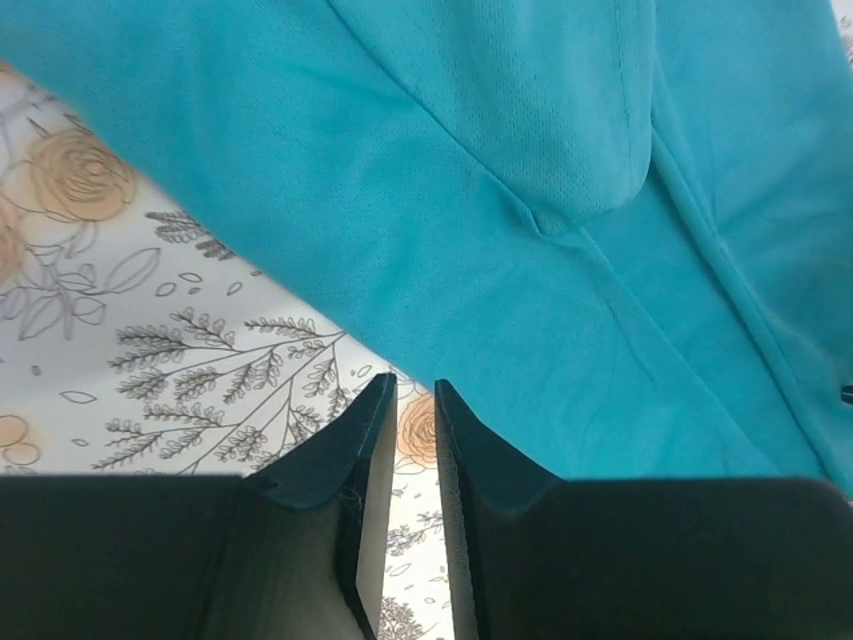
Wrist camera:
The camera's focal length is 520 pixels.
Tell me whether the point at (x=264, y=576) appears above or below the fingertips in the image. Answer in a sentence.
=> The point at (x=264, y=576) appears below the fingertips in the image.
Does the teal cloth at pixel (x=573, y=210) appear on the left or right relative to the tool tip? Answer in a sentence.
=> To center on the teal cloth, the arm must translate right.
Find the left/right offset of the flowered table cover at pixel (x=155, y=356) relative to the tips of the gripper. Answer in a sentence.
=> Laterally, the flowered table cover lies away from the gripper tips by 3.4 in to the left.
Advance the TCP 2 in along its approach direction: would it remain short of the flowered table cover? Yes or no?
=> No.
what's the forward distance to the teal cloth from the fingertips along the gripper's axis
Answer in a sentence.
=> To be level with the teal cloth, the gripper must still advance 2.5 in.
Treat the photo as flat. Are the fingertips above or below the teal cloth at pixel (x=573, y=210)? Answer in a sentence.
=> The fingertips appear below the teal cloth at pixel (x=573, y=210) in the photo.
